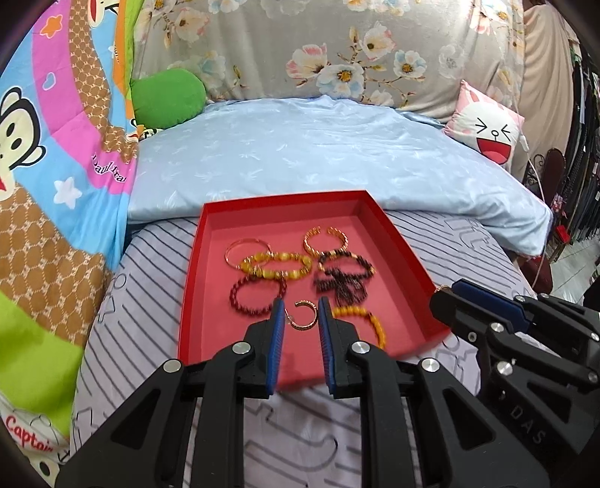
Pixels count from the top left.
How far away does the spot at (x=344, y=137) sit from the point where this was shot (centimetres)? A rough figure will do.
55 centimetres.
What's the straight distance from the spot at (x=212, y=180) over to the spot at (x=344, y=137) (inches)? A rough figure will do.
15 inches.
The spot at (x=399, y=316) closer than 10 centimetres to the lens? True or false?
False.
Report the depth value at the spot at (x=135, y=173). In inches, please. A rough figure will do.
15 inches.
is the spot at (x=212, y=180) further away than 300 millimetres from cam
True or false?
True.
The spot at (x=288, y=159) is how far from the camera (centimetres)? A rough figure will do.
43 centimetres.
